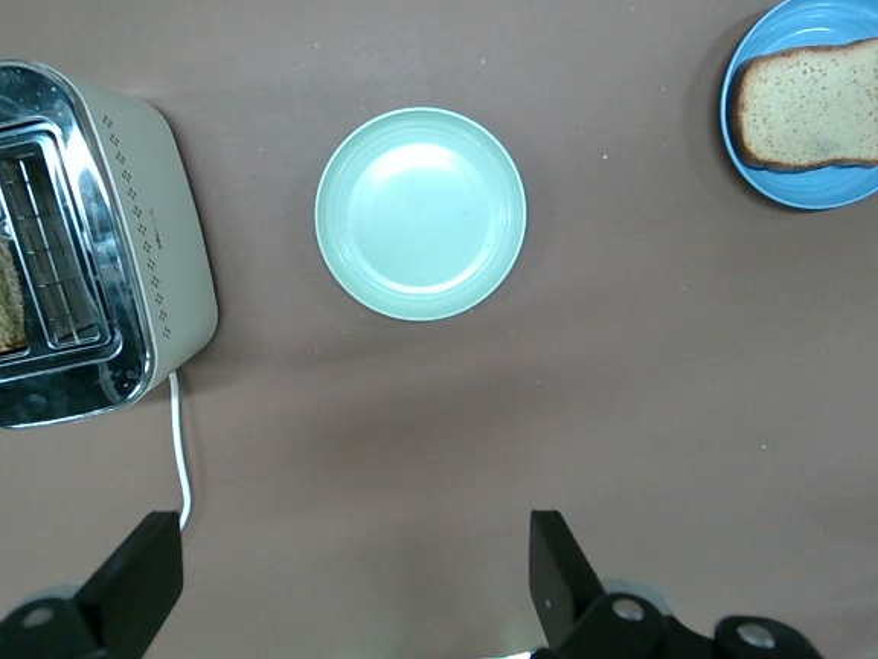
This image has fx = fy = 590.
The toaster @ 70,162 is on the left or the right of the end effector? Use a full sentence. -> To grasp the toaster @ 70,162, the jaws have to slide left.
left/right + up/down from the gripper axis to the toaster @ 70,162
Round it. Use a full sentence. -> The alignment correction needed for the toaster @ 70,162 in the gripper's frame is 21 centimeters left and 13 centimeters up.
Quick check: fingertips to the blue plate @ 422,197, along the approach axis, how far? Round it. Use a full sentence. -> The approach depth from the fingertips to the blue plate @ 422,197 is about 42 centimeters.
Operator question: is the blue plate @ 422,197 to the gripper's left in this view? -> Nope
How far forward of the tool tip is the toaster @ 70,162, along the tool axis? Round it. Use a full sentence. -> The axial distance from the jaws to the toaster @ 70,162 is 24 centimeters.
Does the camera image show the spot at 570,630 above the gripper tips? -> Nope.
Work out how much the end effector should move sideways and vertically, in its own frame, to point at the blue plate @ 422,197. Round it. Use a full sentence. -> To center the blue plate @ 422,197 on the tool axis, the gripper moves 4 centimeters right and 12 centimeters up.
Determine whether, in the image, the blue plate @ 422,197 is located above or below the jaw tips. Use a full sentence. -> The blue plate @ 422,197 appears above the jaw tips in the image.
